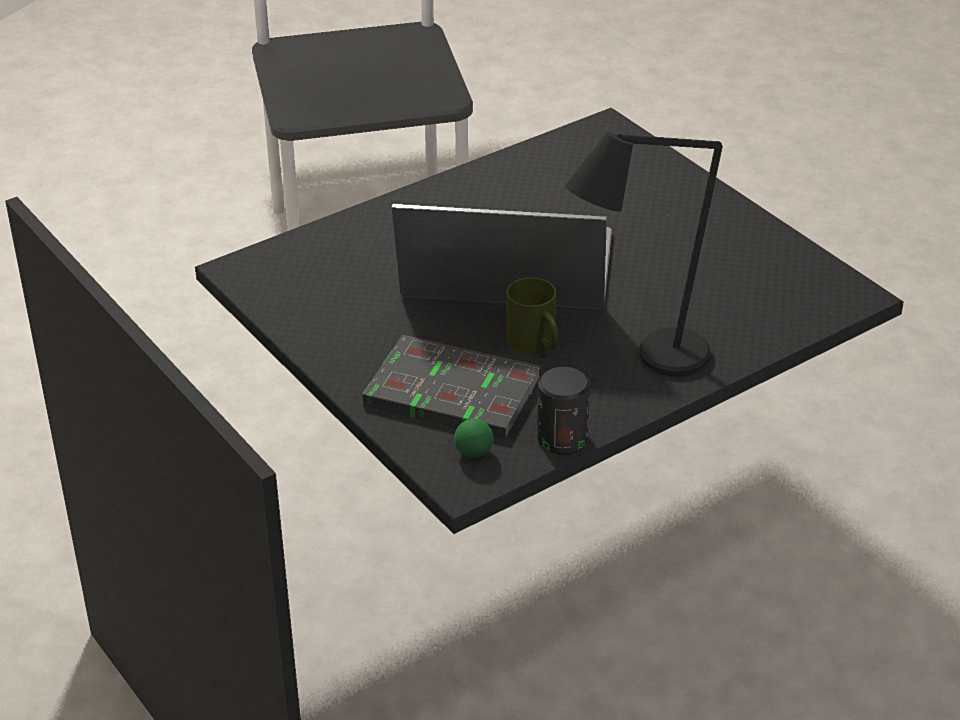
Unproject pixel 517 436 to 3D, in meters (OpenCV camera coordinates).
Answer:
(0.055, 0.113, 2.718)

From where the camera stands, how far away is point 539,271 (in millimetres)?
2904

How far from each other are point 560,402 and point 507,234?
0.346 meters

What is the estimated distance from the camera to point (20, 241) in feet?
9.208

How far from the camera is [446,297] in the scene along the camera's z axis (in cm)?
297.9

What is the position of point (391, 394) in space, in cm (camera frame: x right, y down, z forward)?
(-13.3, 5.2, 276.1)

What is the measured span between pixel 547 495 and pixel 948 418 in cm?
87.4

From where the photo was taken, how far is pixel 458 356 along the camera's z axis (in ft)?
9.294

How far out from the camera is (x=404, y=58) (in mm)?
4126

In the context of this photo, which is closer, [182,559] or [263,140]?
[182,559]

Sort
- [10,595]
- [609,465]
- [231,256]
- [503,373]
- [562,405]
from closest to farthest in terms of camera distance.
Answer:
[562,405], [503,373], [231,256], [10,595], [609,465]

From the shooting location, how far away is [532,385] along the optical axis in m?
2.800

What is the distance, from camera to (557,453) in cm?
268.2

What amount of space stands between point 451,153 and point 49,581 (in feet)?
5.541

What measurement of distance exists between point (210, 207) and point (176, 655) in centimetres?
177.3

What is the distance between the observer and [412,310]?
2964mm

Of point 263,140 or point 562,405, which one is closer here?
point 562,405

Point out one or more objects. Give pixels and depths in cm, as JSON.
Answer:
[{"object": "mug", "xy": [531, 316], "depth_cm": 282.6}, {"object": "can", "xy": [563, 410], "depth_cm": 263.0}]
